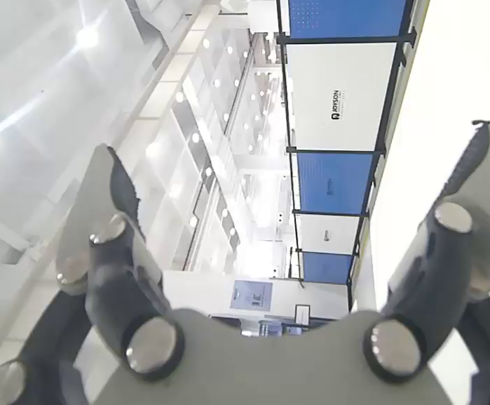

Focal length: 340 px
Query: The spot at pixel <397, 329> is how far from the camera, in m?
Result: 0.06
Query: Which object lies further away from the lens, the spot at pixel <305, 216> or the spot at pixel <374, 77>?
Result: spot at pixel <305, 216>
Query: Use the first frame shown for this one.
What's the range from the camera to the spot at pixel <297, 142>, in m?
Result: 3.46
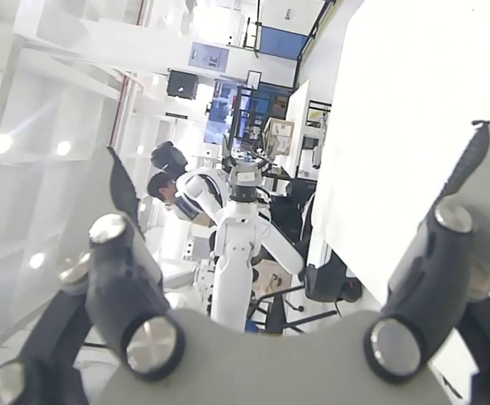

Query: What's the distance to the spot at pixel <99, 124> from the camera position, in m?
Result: 5.40
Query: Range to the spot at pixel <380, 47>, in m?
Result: 0.52
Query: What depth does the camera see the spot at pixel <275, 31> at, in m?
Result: 4.55
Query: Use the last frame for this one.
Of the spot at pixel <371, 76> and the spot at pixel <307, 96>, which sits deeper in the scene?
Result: spot at pixel <307, 96>
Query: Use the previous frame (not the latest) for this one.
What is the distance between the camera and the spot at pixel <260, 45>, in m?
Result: 5.21
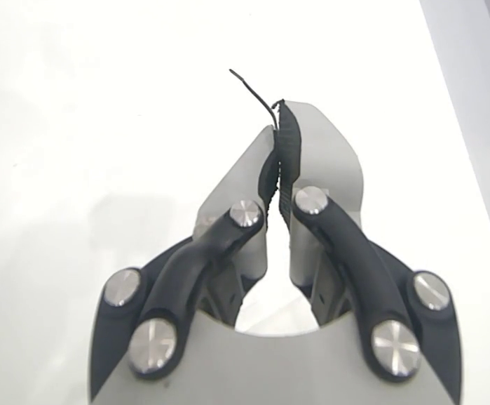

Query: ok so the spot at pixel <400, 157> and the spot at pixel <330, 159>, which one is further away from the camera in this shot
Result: spot at pixel <400, 157>
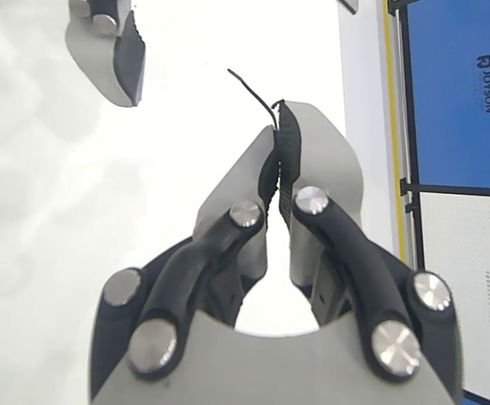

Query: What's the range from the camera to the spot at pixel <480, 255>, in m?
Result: 1.96
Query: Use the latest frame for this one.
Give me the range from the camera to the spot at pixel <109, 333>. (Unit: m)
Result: 0.07
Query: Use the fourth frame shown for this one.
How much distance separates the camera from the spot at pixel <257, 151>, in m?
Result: 0.11
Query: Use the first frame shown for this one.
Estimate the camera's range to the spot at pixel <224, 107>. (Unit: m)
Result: 5.58
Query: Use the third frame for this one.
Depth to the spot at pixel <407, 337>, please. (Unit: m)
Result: 0.06
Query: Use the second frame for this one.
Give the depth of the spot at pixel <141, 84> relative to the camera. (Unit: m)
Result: 5.41
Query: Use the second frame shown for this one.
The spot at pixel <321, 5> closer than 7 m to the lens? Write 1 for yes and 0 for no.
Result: 1
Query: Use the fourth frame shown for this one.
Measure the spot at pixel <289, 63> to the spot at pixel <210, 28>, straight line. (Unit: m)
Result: 0.14
